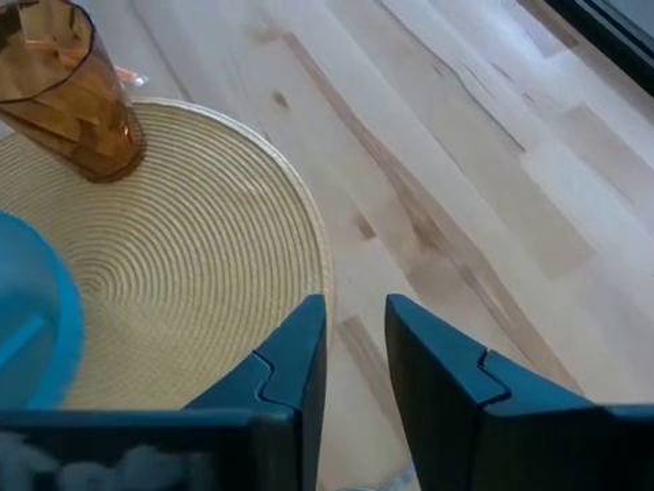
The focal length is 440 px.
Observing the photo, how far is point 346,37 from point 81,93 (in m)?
0.241

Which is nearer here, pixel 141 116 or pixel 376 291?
pixel 376 291

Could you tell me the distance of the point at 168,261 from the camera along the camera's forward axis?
32.9 centimetres

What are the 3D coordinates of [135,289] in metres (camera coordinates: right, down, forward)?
(-0.139, 0.032, 0.321)

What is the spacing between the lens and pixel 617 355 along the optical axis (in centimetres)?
29.6

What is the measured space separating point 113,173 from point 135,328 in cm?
12.4

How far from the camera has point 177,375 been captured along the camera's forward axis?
0.975 feet

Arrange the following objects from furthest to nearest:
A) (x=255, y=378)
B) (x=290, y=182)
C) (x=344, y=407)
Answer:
(x=290, y=182)
(x=344, y=407)
(x=255, y=378)

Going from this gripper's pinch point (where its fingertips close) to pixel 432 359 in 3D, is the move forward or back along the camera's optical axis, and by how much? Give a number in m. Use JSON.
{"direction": "back", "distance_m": 0.033}

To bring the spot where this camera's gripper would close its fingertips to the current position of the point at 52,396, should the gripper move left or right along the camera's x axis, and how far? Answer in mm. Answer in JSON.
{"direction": "left", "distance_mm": 172}

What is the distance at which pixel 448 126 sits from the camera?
368 millimetres

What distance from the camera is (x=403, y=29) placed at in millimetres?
412

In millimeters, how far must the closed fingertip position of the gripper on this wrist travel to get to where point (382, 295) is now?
209

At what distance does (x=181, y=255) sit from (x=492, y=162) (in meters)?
0.251

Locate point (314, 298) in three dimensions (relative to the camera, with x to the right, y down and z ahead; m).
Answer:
(-0.003, 0.012, 0.103)

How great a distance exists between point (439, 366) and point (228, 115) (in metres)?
0.350

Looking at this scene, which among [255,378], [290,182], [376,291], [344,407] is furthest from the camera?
[290,182]

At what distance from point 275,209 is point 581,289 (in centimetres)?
22.7

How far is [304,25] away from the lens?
418 mm

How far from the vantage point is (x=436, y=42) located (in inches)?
15.91

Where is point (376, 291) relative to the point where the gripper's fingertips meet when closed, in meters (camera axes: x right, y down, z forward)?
(0.026, 0.014, 0.207)

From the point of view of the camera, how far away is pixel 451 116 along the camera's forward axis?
0.372m

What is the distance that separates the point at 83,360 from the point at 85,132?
155 mm

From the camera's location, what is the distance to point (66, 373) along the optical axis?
0.867 ft

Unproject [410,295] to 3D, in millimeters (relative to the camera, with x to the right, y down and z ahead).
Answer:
(59, 35, 315)

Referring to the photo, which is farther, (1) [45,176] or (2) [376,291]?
(1) [45,176]

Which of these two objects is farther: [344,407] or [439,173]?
[439,173]
